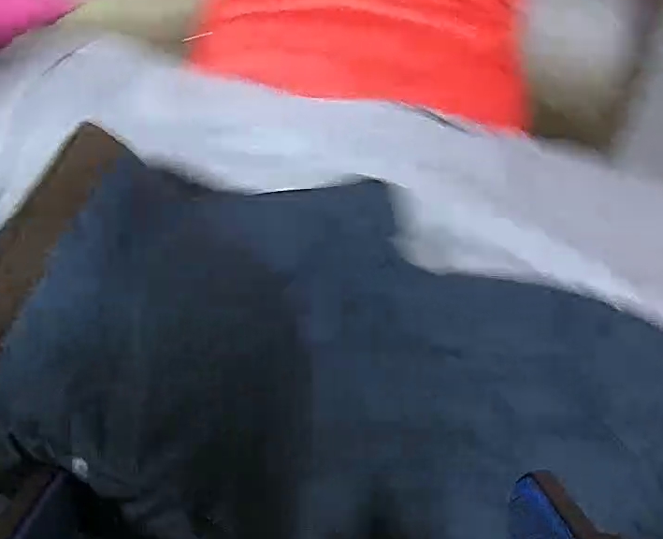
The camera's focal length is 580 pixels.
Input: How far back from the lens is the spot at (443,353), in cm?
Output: Looks like 23 centimetres.
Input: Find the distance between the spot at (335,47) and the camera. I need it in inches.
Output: About 23 inches from the camera.
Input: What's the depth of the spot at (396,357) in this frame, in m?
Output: 0.23 metres, roughly.
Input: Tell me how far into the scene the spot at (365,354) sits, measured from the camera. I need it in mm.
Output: Close to 225 millimetres.
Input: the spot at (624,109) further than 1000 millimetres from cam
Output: no
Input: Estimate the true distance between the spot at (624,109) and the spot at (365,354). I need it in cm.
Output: 79 centimetres
